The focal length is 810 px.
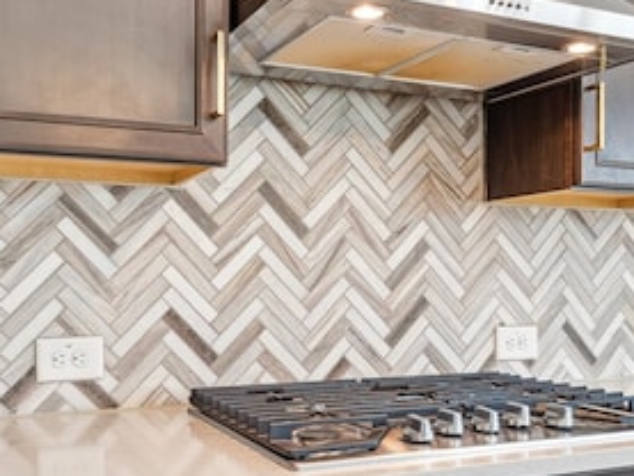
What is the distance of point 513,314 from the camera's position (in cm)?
219

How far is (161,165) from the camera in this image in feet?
4.94

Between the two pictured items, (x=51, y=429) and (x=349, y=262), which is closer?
(x=51, y=429)

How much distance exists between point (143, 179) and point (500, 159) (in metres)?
0.94

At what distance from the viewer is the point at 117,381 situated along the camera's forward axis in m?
1.69

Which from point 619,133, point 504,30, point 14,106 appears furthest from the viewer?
point 619,133

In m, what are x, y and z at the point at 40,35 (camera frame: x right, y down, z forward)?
(-0.46, -0.34, 1.32)

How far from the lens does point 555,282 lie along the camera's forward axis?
7.41 feet

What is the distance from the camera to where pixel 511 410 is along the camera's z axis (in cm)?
155

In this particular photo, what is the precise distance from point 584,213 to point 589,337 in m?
0.34

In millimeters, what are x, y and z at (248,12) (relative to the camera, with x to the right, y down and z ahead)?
(-127, -409, 1475)

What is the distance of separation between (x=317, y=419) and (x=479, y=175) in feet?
3.26

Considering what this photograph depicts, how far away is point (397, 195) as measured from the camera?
80.3 inches

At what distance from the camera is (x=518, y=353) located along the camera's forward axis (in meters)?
2.18

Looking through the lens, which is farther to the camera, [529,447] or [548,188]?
[548,188]

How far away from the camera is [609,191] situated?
195 cm

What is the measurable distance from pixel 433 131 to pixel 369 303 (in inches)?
18.7

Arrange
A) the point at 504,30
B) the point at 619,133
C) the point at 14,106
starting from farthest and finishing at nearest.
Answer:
1. the point at 619,133
2. the point at 504,30
3. the point at 14,106

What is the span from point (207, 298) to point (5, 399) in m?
0.48

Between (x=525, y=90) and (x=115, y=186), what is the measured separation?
1.01 m

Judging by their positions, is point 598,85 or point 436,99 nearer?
point 598,85

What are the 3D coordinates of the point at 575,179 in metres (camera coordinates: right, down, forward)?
(0.57, -0.13, 1.87)

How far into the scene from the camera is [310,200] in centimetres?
193
